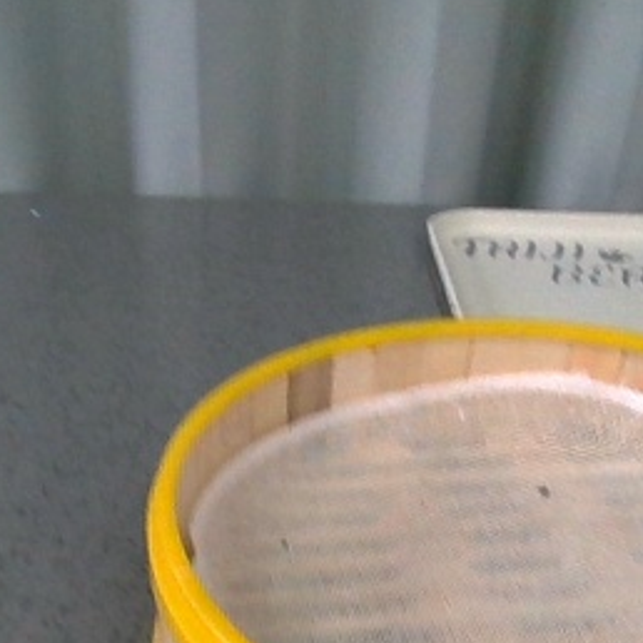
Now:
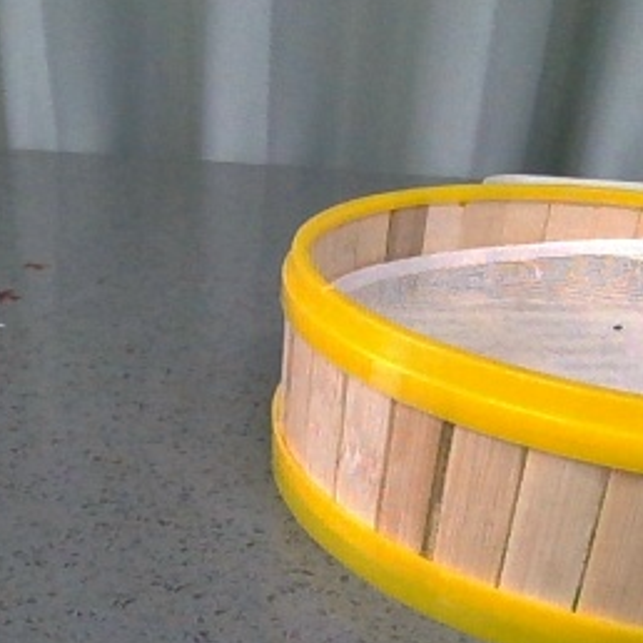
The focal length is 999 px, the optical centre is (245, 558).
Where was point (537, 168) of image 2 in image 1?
[492, 191]
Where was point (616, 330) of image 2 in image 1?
[543, 496]
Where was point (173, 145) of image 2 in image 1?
[102, 180]
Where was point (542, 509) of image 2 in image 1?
out of view
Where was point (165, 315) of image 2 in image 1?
[67, 449]
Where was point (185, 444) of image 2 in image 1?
out of view
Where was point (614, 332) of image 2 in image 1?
[540, 500]
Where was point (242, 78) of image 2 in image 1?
[170, 109]
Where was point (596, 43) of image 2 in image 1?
[548, 57]
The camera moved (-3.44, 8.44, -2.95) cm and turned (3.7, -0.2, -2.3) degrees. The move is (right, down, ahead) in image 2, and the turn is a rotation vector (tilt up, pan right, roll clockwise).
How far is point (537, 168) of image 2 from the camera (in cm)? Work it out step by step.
Match in image 1: (492, 191)
Lens distortion: small
With the camera's turn undone = (492, 191) rotated by (-3.7, 0.2, 2.3) degrees = (503, 272)
Shift in y = 272 - 168 = 104 px
Pixels from centre = 272 - 558 = -286 px
Depth = (focal length * move down - pixels from centre * move ahead) / shift = (999 * 8.44 - (-286) * (-2.95)) / 104 = (8431.56 - 843.7) / 104 = 7587.86 / 104 = 73.0 cm
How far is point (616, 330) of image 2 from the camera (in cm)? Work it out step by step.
Match in image 1: (543, 496)
Lens distortion: small
With the camera's turn undone = (543, 496) rotated by (-3.7, 0.2, 2.3) degrees = (547, 573)
Shift in y = 573 - 330 = 243 px
Pixels from centre = 573 - 558 = 15 px
Depth = (focal length * move down - pixels from centre * move ahead) / shift = (999 * 8.44 - 15 * (-2.95)) / 243 = (8431.56 - (-44.25)) / 243 = 8475.81 / 243 = 34.9 cm
